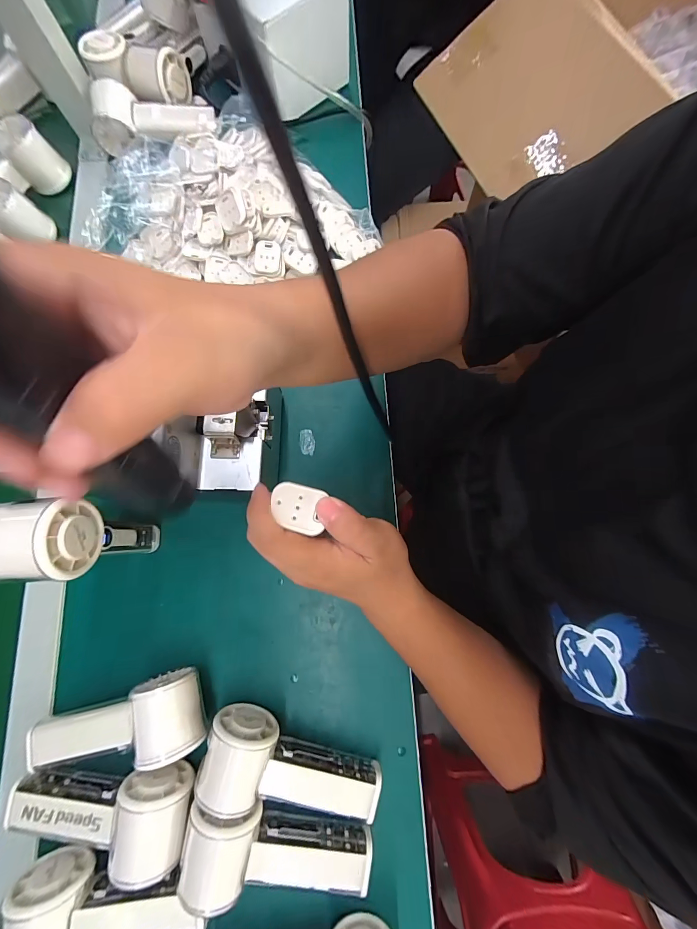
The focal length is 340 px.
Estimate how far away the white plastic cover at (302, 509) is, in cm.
22.5
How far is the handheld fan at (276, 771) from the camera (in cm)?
31.0
